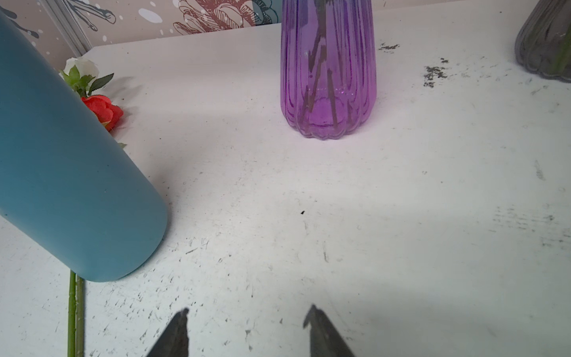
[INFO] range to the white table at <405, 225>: 0.236 metres.
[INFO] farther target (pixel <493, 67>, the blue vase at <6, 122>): Pixel <493, 67>.
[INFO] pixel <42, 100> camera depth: 0.141 metres.
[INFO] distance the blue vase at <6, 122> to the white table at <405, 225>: 0.282 metres.
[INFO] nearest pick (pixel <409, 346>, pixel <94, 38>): Pixel <409, 346>.
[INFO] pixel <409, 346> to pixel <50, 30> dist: 0.981 metres.
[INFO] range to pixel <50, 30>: 0.640 metres.
